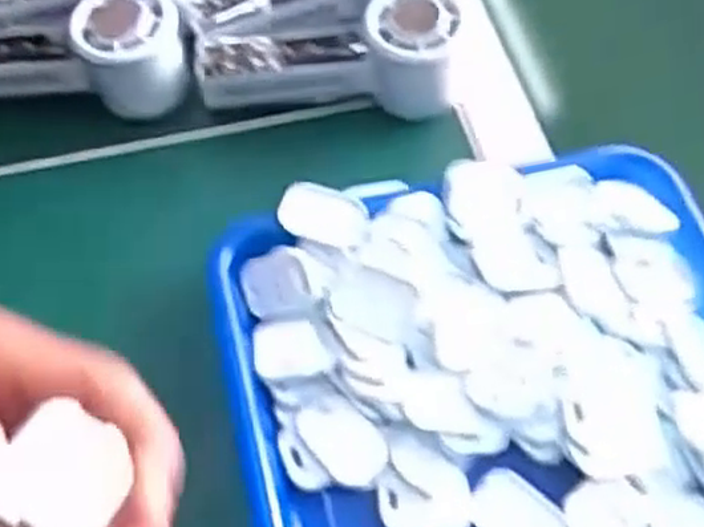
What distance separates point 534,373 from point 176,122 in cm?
24.5

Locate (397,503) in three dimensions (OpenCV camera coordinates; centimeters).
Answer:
(2.0, 10.4, 42.1)

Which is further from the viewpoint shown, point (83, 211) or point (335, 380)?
point (83, 211)

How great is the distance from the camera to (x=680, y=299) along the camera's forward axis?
1.494 feet

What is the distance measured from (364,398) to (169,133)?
20.0 cm

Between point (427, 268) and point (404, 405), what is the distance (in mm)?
67

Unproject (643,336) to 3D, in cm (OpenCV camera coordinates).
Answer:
(13.7, 3.3, 44.8)

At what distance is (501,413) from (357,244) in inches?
4.03

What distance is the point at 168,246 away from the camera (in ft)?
1.935

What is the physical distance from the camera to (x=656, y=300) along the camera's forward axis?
45.5 cm

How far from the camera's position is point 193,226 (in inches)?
22.91

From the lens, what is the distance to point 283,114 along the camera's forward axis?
53.1 centimetres

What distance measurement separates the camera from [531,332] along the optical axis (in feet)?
1.428

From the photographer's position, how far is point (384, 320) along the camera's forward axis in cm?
43.7

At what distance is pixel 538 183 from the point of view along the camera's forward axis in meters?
0.473

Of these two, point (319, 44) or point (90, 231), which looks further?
point (90, 231)

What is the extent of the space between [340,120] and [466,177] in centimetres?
10.5

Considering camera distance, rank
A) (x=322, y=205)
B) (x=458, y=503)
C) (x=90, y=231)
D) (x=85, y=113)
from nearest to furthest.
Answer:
(x=458, y=503) < (x=322, y=205) < (x=85, y=113) < (x=90, y=231)

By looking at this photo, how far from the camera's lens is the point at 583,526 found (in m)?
0.420

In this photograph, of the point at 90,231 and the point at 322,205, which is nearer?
the point at 322,205

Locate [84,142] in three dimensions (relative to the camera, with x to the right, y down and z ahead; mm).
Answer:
(-153, -69, 516)

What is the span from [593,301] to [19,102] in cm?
33.4

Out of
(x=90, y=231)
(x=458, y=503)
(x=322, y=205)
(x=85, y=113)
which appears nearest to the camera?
(x=458, y=503)
